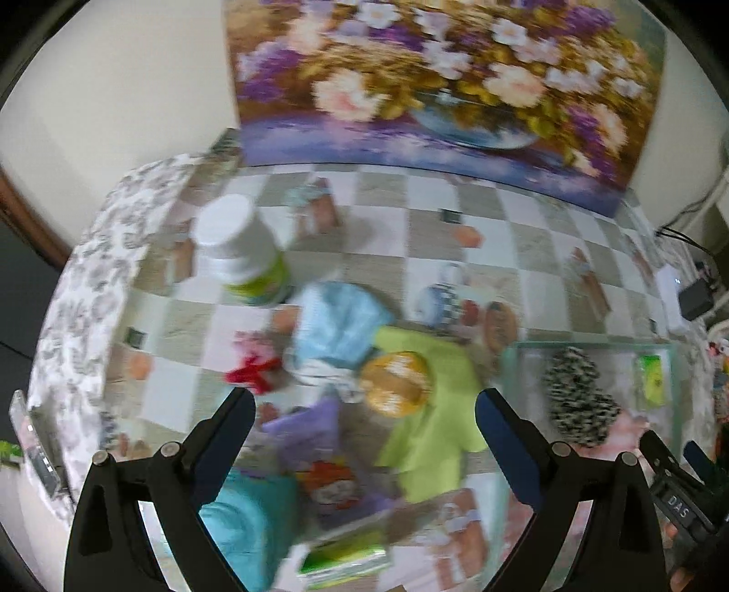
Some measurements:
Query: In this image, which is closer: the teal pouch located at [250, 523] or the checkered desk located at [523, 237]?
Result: the teal pouch
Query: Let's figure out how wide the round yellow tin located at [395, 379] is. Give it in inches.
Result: 2.1 in
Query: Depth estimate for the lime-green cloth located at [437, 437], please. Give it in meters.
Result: 0.198 m
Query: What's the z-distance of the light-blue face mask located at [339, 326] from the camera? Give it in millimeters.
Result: 228 mm
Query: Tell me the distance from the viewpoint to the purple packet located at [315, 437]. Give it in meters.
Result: 0.191 m
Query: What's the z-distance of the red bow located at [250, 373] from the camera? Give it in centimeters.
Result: 21.5 cm
